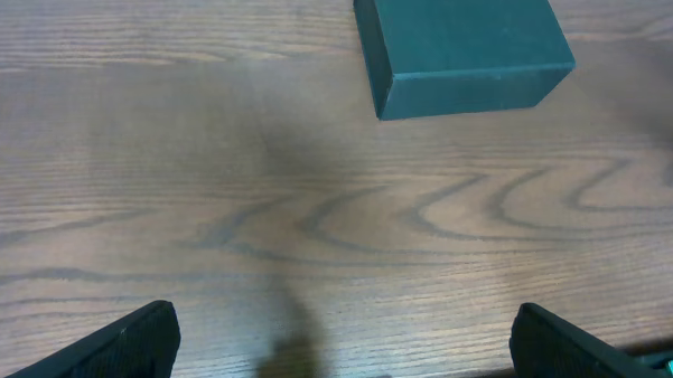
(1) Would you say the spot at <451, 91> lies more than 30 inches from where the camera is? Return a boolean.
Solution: false
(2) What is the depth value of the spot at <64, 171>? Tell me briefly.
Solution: 15 inches.
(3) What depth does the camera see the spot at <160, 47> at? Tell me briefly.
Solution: Close to 17 inches.
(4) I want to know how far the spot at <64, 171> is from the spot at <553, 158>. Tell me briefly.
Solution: Best guess: 21 inches.
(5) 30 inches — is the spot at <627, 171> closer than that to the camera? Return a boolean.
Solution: true
